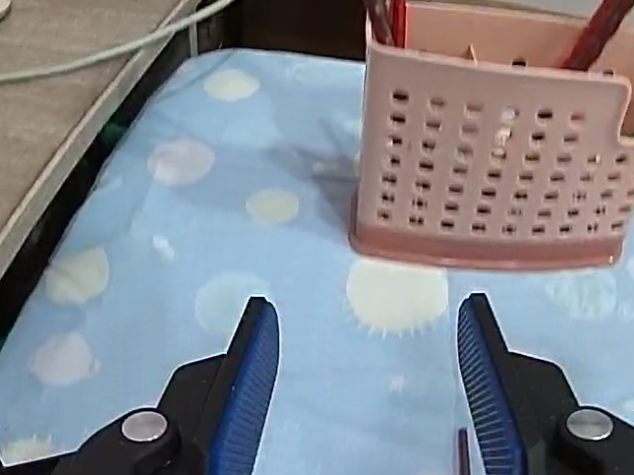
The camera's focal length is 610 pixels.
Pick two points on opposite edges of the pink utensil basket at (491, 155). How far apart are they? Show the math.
True size ≈ 15.9 cm
Opposite edges: (504, 268), (527, 13)
Size in pixels = √((527 − 504)² + (268 − 13)²) = 256 px
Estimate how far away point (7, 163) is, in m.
0.320
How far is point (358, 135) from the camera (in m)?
0.469
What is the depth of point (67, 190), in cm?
40.1
